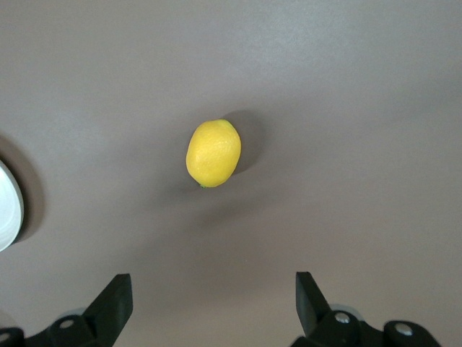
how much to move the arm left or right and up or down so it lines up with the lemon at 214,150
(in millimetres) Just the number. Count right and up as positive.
(-9, +69)
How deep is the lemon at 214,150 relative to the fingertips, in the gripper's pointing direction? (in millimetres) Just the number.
162
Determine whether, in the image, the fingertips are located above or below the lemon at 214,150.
below
